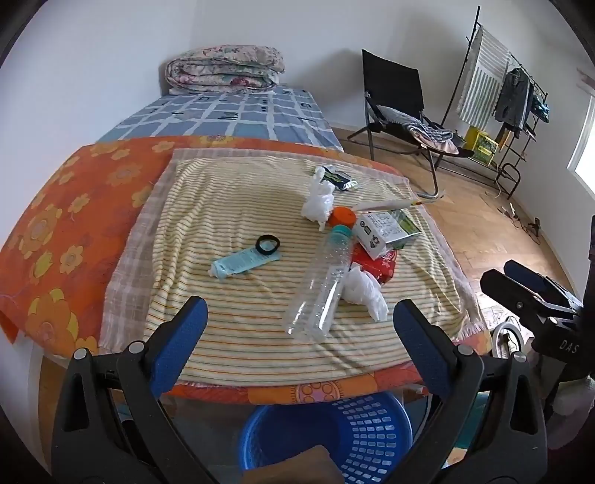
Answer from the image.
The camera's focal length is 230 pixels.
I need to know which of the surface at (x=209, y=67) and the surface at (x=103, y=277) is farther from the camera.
The surface at (x=209, y=67).
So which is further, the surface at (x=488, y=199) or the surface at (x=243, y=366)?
The surface at (x=488, y=199).
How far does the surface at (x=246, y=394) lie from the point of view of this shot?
Roughly 20.6 cm.
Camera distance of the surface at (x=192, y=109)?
Roughly 86.8 cm.
